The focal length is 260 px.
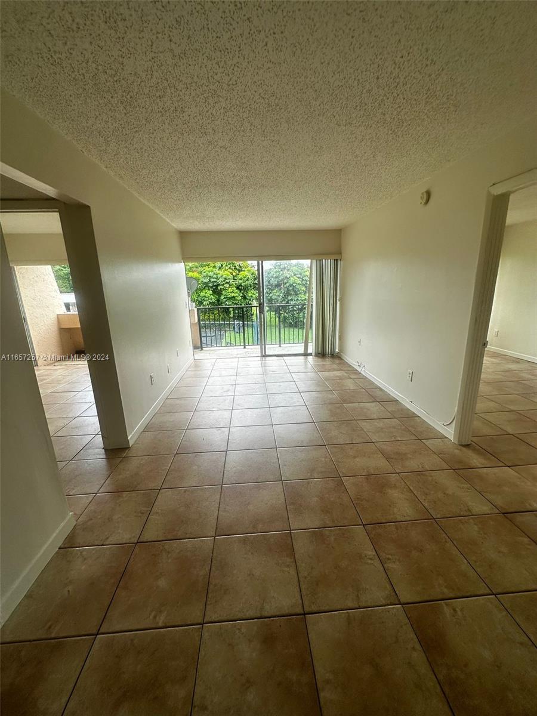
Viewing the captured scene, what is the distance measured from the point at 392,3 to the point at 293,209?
2.47 metres

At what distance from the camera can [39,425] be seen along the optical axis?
1310 mm

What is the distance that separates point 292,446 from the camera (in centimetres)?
217

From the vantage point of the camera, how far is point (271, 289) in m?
5.65

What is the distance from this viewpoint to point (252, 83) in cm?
118

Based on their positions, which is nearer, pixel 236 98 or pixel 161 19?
pixel 161 19

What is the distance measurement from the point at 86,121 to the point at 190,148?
0.57 m

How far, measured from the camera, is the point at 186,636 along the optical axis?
1.00 meters

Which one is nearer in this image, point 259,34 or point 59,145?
point 259,34

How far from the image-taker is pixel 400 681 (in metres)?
0.87

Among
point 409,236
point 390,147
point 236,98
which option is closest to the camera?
point 236,98

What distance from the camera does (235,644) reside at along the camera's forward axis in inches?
38.1

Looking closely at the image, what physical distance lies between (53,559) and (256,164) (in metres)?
2.74

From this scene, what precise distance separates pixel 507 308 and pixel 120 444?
6148 millimetres

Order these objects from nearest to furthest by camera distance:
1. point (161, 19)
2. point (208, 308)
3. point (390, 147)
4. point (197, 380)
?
point (161, 19) → point (390, 147) → point (197, 380) → point (208, 308)

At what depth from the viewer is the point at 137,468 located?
1.97 metres

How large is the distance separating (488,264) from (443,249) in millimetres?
429

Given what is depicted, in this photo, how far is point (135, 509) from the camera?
1.59m

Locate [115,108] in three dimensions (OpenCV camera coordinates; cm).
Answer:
(-77, -125, 132)

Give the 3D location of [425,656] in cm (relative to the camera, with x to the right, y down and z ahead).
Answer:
(55, 105, 93)

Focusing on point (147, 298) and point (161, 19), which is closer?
point (161, 19)

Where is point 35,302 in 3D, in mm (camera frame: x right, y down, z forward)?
(-4288, -1027, 4836)

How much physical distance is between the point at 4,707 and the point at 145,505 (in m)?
0.83
